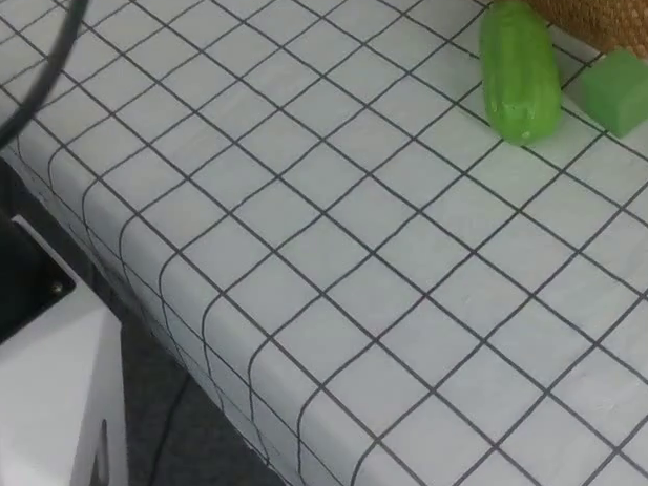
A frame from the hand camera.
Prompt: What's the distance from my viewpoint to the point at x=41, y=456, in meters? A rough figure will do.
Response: Around 0.59 m

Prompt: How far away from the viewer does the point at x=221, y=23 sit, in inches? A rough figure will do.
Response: Around 29 in

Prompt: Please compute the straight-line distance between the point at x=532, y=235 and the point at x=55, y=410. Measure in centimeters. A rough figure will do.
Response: Around 30 cm

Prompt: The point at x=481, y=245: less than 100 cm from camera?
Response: Yes

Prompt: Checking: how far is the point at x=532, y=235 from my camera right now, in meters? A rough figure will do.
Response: Around 0.56 m

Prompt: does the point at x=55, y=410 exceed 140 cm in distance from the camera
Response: No

